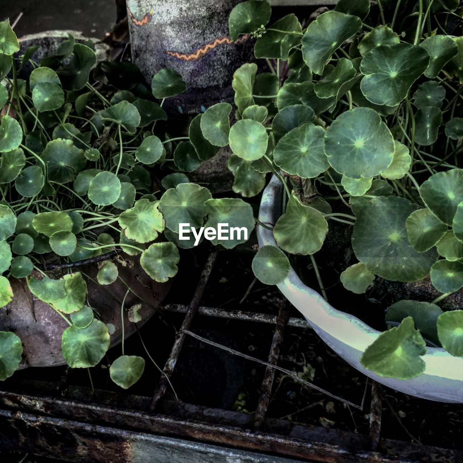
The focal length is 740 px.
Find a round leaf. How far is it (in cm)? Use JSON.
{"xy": [389, 240], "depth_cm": 63.8}
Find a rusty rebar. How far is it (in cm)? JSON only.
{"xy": [184, 326], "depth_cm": 81.6}
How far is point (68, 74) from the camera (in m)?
0.838
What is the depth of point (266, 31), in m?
0.717
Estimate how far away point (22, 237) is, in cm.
72.1
